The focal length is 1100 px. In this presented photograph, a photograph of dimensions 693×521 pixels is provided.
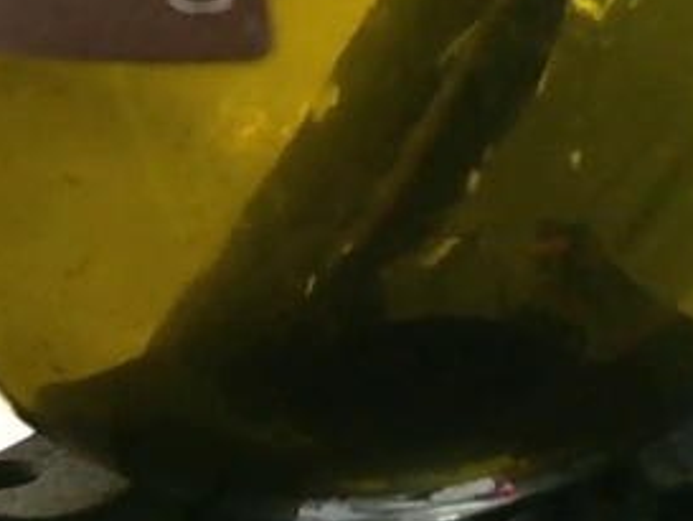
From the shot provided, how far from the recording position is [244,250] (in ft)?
0.210

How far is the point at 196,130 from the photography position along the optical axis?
2.34 inches

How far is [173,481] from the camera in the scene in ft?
0.237

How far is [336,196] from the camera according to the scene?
0.062 m

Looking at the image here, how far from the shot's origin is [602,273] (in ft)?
0.225

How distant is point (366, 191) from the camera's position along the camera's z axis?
6.2cm

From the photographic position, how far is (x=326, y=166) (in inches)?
2.41
